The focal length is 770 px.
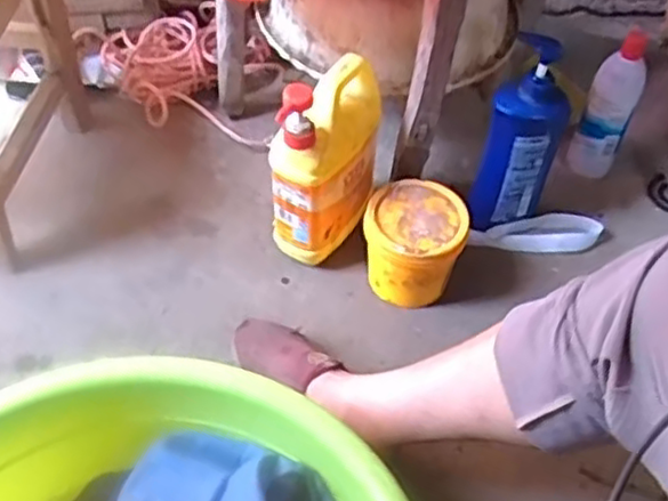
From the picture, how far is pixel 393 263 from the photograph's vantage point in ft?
2.724

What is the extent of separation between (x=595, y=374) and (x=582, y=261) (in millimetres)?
459

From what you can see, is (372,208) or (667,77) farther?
(667,77)

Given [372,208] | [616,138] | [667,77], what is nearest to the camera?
[372,208]

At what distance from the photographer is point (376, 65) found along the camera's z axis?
2.920 ft

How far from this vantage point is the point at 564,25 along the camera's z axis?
48.13 inches

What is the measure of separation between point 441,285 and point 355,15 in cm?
30.9

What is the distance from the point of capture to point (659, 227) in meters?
0.991

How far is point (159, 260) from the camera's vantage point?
930 mm

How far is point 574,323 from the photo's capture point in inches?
20.42

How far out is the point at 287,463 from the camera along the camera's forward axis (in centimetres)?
60.5

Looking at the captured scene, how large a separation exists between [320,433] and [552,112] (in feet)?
1.466

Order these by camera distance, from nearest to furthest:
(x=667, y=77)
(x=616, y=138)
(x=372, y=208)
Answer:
(x=372, y=208)
(x=616, y=138)
(x=667, y=77)

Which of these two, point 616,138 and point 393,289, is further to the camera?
point 616,138

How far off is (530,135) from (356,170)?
0.194 metres

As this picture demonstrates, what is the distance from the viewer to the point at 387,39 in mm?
867

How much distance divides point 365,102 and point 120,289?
35.5 centimetres

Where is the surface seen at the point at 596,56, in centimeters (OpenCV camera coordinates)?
(43.8, -31.7, 127.3)

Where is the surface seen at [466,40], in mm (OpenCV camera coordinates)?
(157, -241, 906)

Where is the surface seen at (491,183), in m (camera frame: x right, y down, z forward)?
(0.188, -0.077, 0.900)

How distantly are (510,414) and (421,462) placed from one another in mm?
220

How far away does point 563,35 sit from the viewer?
123.9 centimetres

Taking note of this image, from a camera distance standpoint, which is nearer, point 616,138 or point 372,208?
point 372,208
